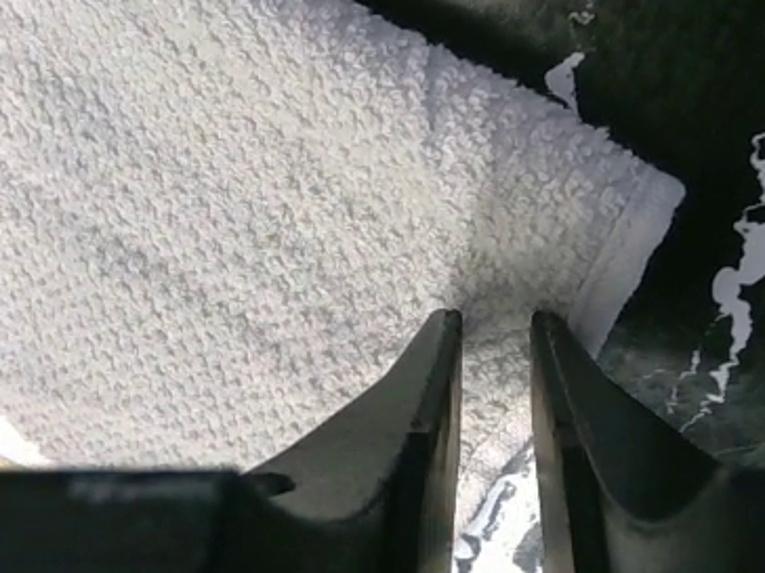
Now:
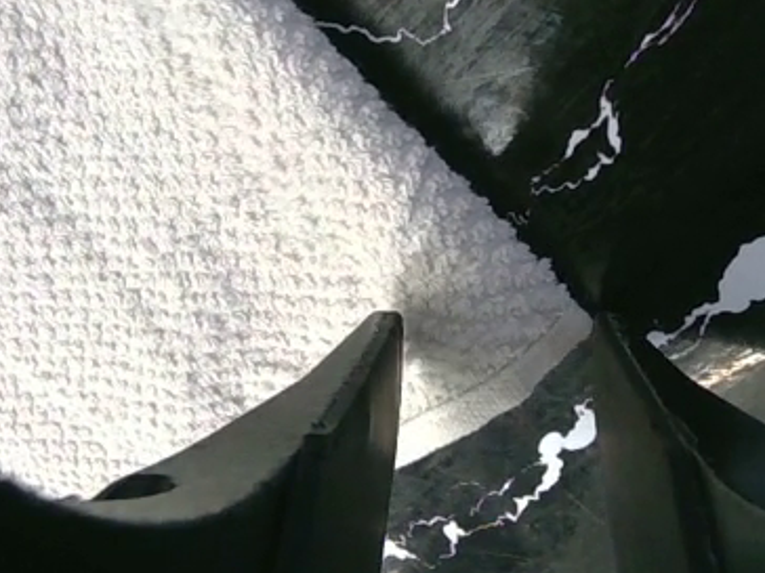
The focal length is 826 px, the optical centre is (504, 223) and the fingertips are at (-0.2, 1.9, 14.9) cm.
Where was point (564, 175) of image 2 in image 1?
out of view
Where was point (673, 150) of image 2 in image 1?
out of view
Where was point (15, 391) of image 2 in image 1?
[180, 459]
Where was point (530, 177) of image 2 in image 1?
out of view
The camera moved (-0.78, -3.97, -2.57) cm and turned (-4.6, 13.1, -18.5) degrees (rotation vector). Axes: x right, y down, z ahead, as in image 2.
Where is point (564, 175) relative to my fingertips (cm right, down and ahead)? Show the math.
Match in image 1: out of view, so can't triangulate
Depth by eye ~ 14.3 cm
Right of the camera = (x - centre x) * depth / focal length = (564 - 504) * 14.3 / 826 = 1.0 cm
Down from the camera = (y - centre y) * depth / focal length = (175 - 223) * 14.3 / 826 = -0.8 cm
Offset = (right, down, depth) - fingertips = (1.0, -0.8, 14.3) - (-0.2, 1.9, 14.9) = (1.2, -2.7, -0.6) cm
Between the fingers? no
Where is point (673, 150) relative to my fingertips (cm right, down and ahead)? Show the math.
Match in image 1: out of view, so can't triangulate
Depth by eye ~ 13.6 cm
Right of the camera = (x - centre x) * depth / focal length = (673 - 504) * 13.6 / 826 = 2.8 cm
Down from the camera = (y - centre y) * depth / focal length = (150 - 223) * 13.6 / 826 = -1.2 cm
Offset = (right, down, depth) - fingertips = (2.8, -1.2, 13.6) - (-0.2, 1.9, 14.9) = (3.0, -3.1, -1.3) cm
Between the fingers? no
